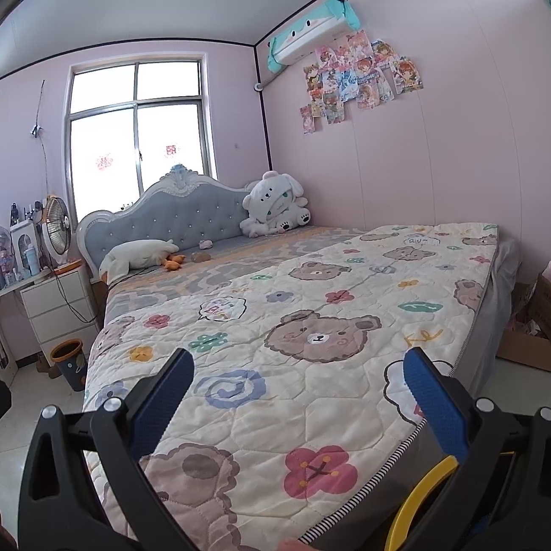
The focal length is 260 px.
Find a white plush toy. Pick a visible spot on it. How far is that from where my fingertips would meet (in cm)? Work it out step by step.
Where the fingertips would meet: at (302, 347), depth ≈ 12.9 cm
White plush toy: at (276, 203), depth ≈ 232.3 cm
Forward = object depth - fingertip depth = 232.3 - 12.9 = 219.4 cm
Right of the fingertips ≈ -22.2 cm
Down from the fingertips ≈ -69.3 cm
Total distance = sqrt(forward^2 + right^2 + down^2) = sqrt(219.4^2 + (-22.2)^2 + (-69.3)^2) = 231.2 cm
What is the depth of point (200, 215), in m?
2.20
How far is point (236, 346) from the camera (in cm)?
52.1
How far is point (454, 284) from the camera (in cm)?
65.1
